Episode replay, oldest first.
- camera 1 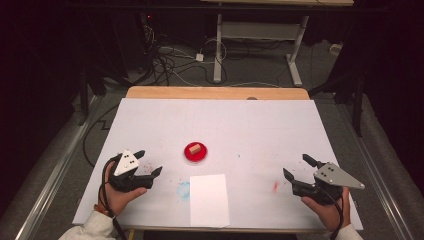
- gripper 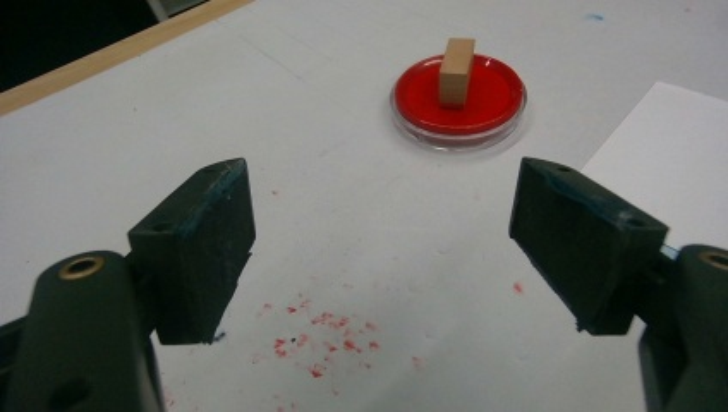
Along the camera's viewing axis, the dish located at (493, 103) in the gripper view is 8.5 in out.
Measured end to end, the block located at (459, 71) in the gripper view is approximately 1.6 in.
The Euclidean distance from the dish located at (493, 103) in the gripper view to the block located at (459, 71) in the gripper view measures 1.3 in.
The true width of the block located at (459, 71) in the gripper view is 0.6 in.
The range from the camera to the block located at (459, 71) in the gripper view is 7.9 in.
